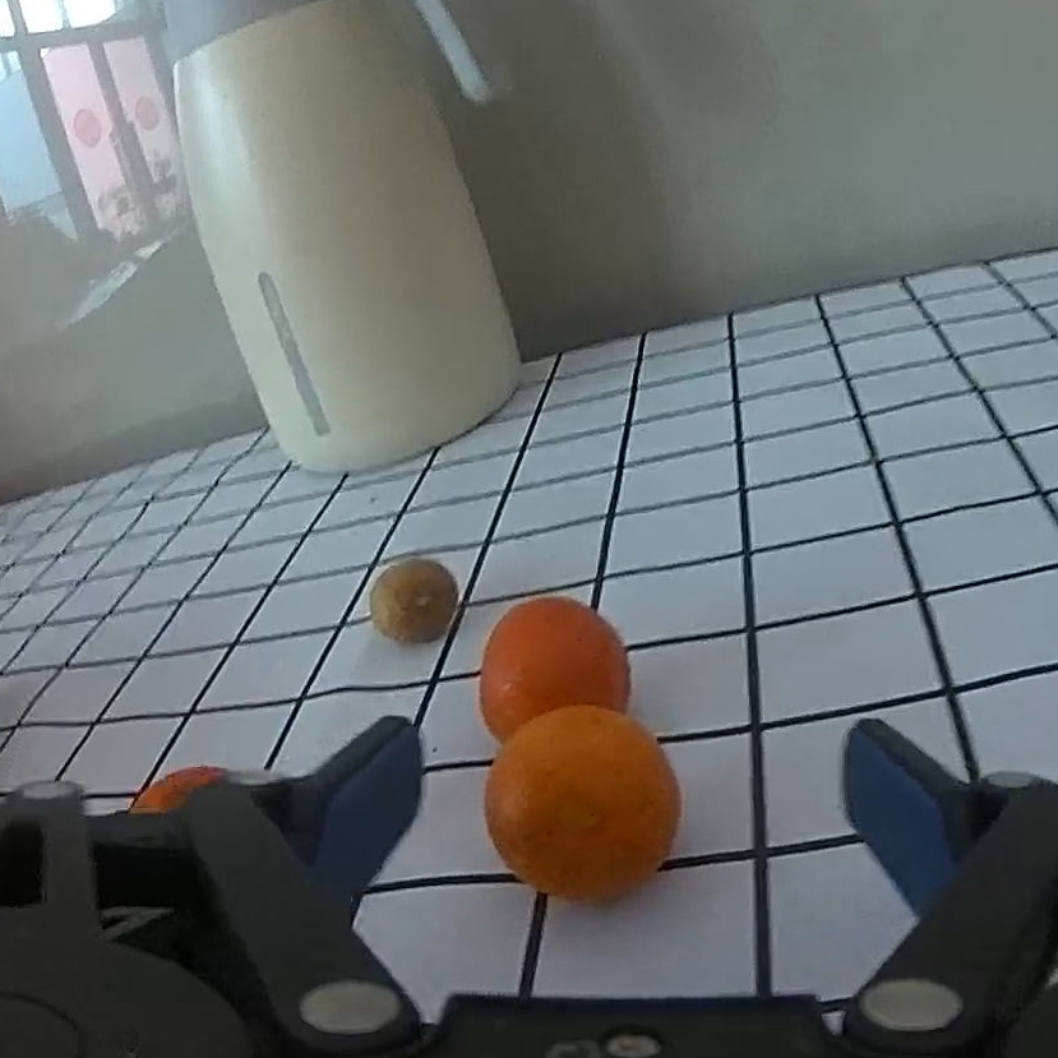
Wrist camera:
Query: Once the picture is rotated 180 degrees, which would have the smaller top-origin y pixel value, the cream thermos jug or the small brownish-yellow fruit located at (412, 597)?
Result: the small brownish-yellow fruit
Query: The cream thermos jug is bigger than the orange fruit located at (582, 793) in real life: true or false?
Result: true
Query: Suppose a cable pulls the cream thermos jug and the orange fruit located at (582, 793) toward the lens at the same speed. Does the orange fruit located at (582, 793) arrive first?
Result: yes
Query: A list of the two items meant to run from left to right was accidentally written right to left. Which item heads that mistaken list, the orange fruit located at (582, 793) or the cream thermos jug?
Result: the orange fruit
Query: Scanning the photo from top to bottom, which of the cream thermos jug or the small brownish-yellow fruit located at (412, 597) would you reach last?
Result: the small brownish-yellow fruit
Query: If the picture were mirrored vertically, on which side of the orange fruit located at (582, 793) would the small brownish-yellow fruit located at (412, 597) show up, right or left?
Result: left
